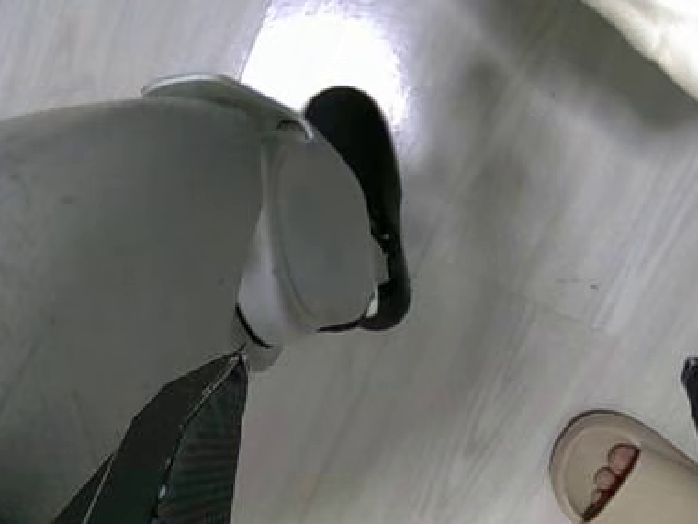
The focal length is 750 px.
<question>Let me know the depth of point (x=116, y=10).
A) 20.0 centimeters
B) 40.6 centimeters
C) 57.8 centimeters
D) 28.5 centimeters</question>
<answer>C</answer>
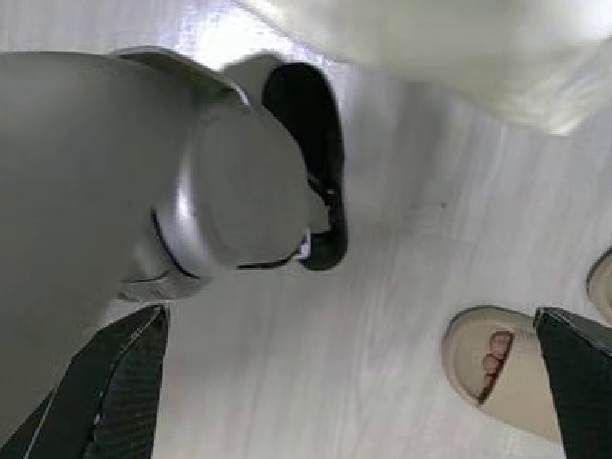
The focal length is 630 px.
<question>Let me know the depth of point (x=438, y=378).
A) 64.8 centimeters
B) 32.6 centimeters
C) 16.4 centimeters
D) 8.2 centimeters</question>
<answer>A</answer>
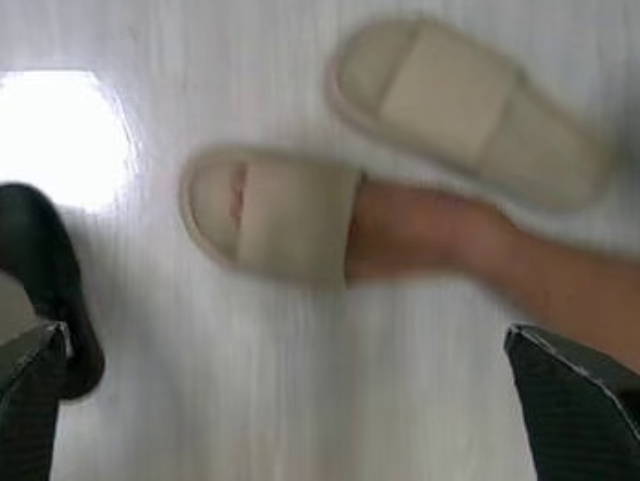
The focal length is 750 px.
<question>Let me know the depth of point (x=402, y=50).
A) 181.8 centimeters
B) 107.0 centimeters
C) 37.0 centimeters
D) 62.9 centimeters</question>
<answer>D</answer>
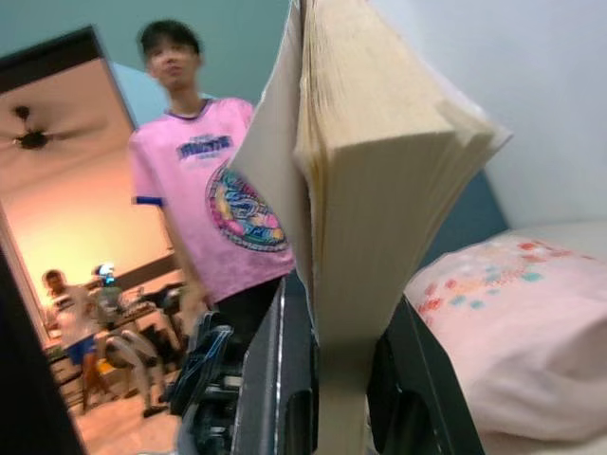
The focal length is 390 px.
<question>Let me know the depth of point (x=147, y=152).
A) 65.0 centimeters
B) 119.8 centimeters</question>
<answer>B</answer>
